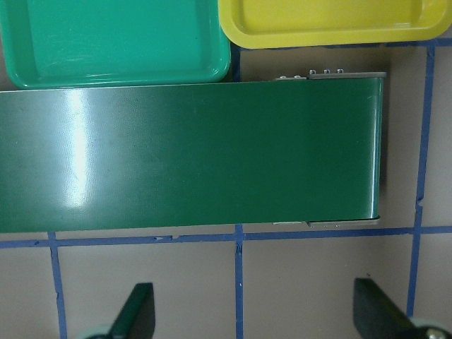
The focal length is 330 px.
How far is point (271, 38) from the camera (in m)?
0.36
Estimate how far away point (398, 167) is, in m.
0.42
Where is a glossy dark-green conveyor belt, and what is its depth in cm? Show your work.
Location: (272, 151)
Edges: (188, 85), (193, 224)
Size in pixels = √((193 - 188)² + (224 - 85)²) = 139 px
True size ≈ 14.6 cm
Depth = focal length × true size / size in pixels = 330 × 14.6 / 139 = 34.7 cm
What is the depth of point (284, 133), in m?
0.34
